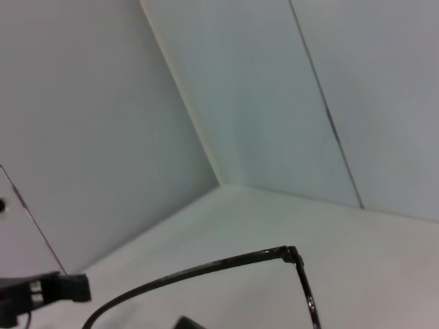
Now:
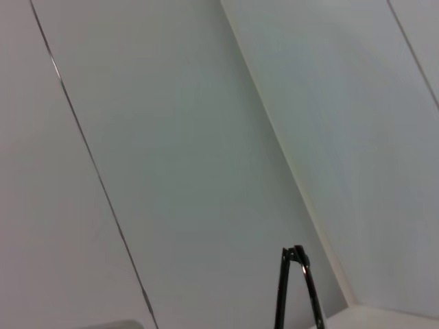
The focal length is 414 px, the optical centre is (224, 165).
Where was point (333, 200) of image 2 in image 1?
[206, 96]
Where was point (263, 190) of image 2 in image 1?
[137, 88]
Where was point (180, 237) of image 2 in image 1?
[51, 139]
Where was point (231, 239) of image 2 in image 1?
[107, 138]
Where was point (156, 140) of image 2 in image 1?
[10, 33]
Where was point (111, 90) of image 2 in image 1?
out of view
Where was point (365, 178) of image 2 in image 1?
[233, 76]
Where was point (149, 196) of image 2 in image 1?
[9, 96]
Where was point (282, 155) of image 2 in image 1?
[156, 49]
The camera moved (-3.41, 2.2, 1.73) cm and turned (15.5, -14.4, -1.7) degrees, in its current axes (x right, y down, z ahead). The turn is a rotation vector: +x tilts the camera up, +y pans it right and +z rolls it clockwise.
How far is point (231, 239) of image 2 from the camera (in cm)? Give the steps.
In image 1: (107, 138)
Lens distortion: small
With the camera's turn undone = (107, 138) rotated by (-15.5, 14.4, 1.7) degrees = (213, 249)
Parallax in x = 213 − 231 = -18 px
Pixels from centre = 213 − 224 = -11 px
Depth = (focal length × move right − pixels from centre × move ahead) / parallax = (414 × (-3.41) − (-11) × 1.73) / (-18) = (-1411.74 − (-19.03)) / (-18) = -1392.71 / (-18) = 77.4 cm
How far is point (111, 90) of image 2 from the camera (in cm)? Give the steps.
In image 1: out of view, so can't triangulate
Depth ≈ 73.1 cm
